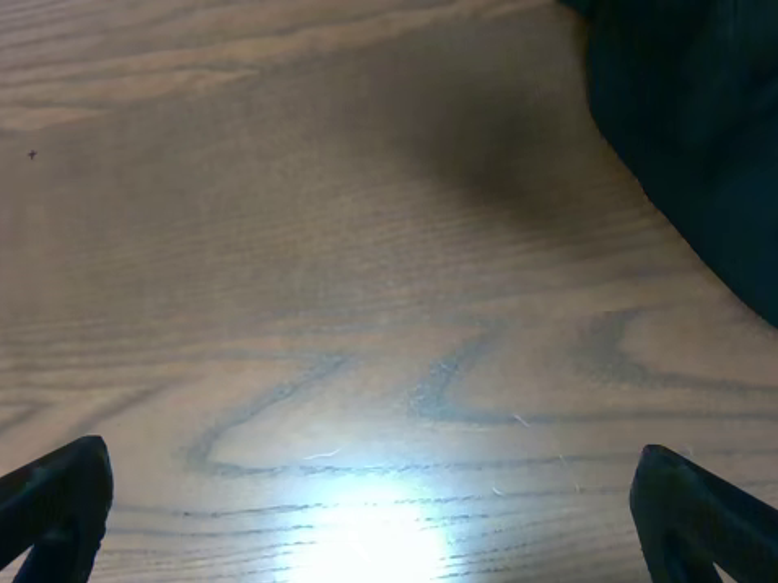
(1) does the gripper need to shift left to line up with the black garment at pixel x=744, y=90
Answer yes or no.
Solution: no
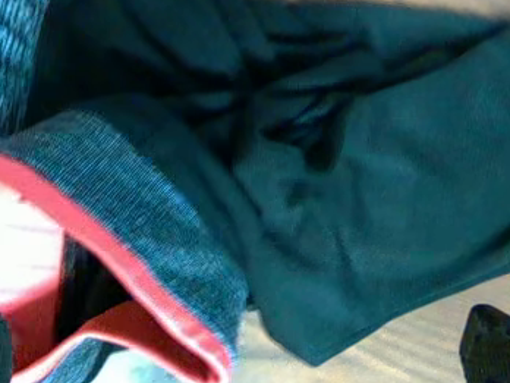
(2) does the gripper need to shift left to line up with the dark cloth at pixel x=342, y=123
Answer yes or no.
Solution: no
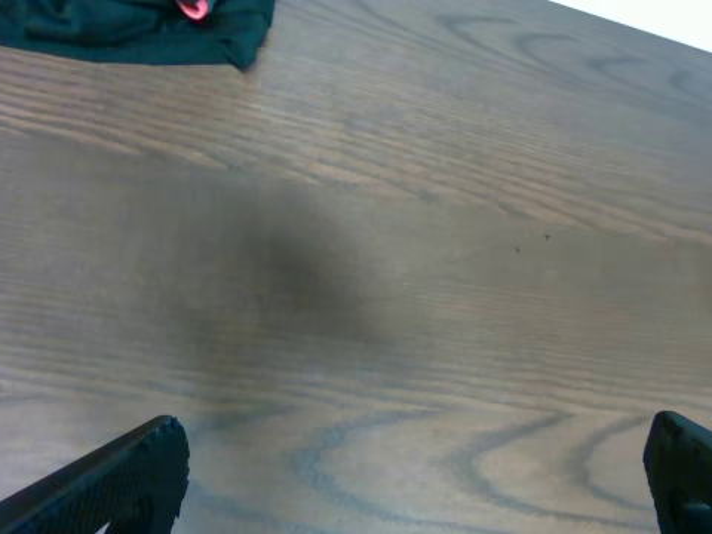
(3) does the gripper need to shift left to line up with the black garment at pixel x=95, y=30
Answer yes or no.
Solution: yes
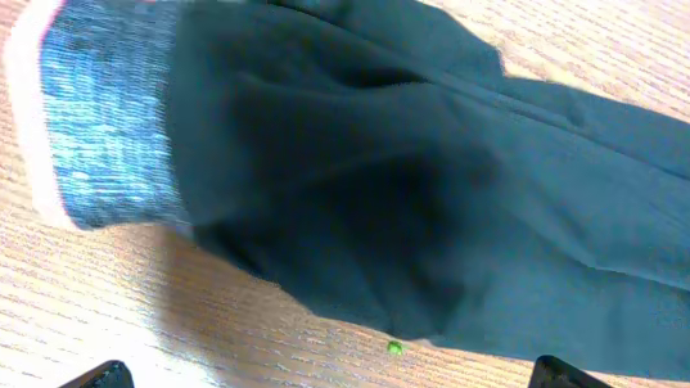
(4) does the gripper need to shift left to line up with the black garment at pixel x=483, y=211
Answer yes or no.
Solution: no
